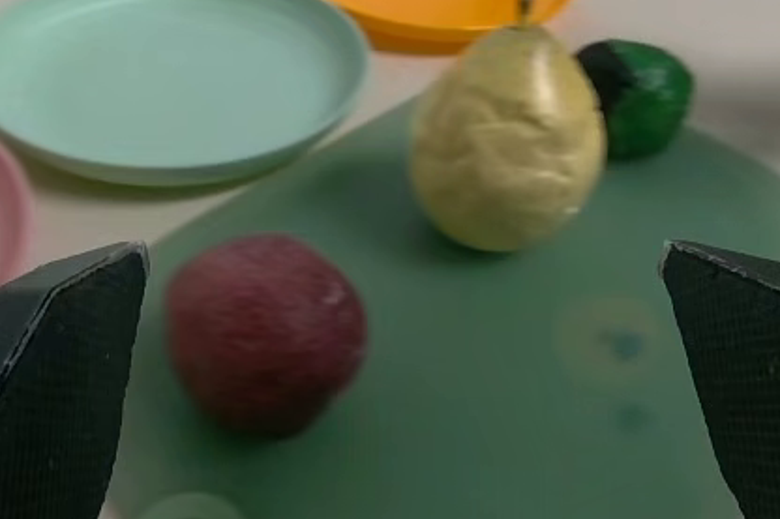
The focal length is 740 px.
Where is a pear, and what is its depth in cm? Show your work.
Position in the image: (507, 158)
Opposite edges: (433, 220), (582, 70)
Size in pixels = √((582 - 433)² + (220 - 70)²) = 211 px
Physical size ≈ 7.4 cm
Depth = focal length · physical size / size in pixels = 740 · 7.4 / 211 = 26.0 cm
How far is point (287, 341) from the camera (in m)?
0.192
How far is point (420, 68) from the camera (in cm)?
40.3
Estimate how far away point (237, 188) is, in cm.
31.0
